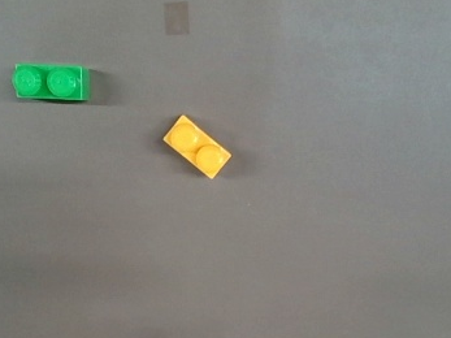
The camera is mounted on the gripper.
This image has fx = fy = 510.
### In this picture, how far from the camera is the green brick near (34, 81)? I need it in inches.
18.2 inches, roughly.

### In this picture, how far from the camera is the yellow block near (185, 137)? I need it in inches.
19.1 inches, roughly.

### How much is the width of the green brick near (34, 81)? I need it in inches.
Around 1.2 inches, I'd say.

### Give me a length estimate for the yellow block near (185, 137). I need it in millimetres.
Maybe 60 millimetres.

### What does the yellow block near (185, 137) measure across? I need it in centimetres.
It measures about 3.2 centimetres.

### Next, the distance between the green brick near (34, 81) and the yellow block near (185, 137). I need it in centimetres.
Estimated: 14.8 centimetres.

